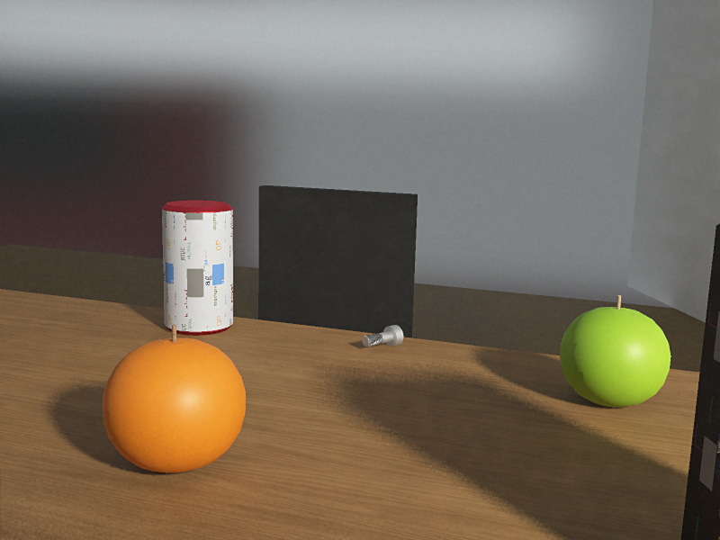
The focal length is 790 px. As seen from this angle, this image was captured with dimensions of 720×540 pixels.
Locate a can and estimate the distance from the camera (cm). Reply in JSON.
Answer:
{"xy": [198, 266], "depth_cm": 73.4}

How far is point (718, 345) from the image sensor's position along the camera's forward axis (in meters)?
0.34

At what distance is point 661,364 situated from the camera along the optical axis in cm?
56.2

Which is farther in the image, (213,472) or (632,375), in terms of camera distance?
(632,375)

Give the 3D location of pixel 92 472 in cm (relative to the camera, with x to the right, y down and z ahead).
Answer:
(-15.6, 11.8, 46.2)

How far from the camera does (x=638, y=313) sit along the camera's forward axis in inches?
22.91

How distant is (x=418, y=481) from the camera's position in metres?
0.46

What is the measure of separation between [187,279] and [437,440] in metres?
0.32

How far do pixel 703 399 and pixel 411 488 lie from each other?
171 millimetres

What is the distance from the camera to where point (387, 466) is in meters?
0.48

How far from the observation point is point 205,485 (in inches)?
17.69

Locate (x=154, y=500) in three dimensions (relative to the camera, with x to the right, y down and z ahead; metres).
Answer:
(-0.112, 0.125, 0.430)

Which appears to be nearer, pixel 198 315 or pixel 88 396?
pixel 88 396

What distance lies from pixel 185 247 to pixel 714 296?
0.50m

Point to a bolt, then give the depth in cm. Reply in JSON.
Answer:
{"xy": [387, 337], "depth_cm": 72.1}

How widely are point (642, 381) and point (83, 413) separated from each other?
391 mm

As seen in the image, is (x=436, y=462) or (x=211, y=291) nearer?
(x=436, y=462)

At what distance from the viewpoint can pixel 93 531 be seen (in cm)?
39.7

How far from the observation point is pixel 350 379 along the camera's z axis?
637 millimetres
